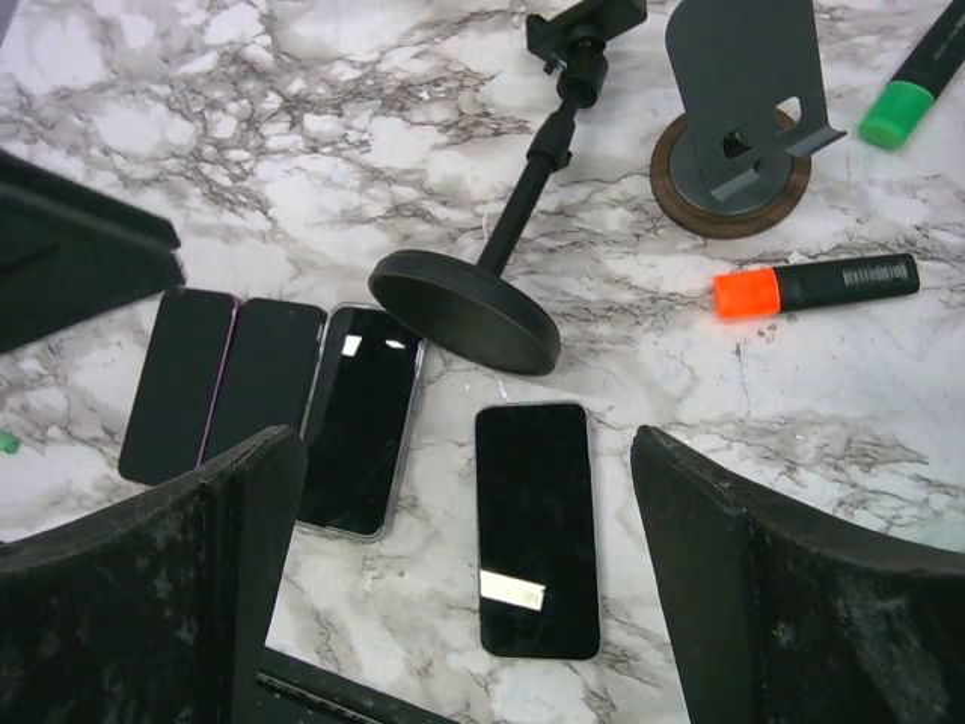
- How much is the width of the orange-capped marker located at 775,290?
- 0.9 inches
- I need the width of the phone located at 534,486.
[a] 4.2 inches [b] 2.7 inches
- b
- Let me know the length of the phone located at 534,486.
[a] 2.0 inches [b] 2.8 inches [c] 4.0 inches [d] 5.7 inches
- d
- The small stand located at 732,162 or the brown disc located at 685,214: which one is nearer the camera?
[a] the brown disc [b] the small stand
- b
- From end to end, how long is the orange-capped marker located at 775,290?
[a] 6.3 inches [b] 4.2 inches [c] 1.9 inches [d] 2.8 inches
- b
